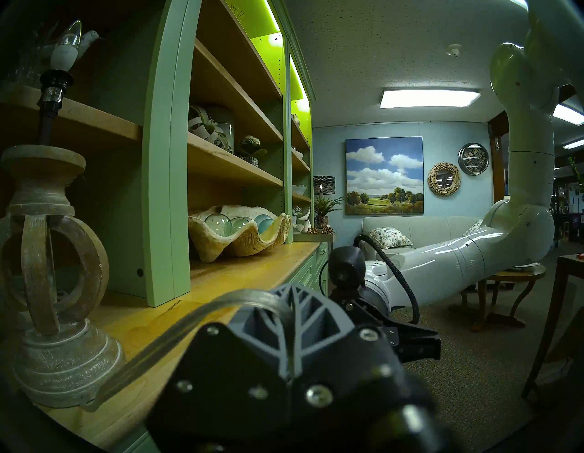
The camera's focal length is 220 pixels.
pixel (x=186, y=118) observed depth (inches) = 17.3
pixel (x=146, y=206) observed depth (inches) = 14.1
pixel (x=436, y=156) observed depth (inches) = 128.4
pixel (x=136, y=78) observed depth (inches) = 14.1
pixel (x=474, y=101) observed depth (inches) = 93.9
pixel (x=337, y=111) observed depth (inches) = 122.9
